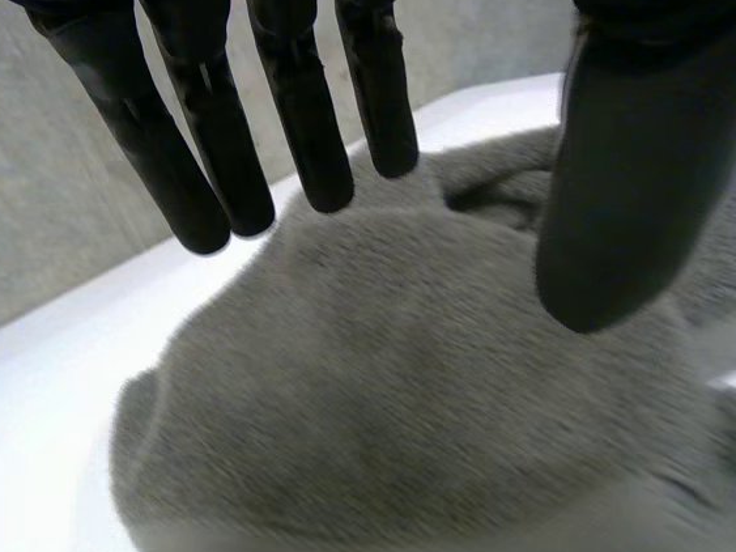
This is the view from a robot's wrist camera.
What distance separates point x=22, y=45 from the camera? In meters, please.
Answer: About 0.585 meters.
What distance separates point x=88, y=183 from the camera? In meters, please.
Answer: About 0.649 meters.
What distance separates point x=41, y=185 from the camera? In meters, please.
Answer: About 0.619 meters.
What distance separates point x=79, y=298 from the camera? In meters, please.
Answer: About 0.614 meters.
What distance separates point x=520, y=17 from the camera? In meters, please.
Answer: About 1.080 meters.
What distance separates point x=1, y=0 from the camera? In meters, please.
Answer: About 0.568 meters.
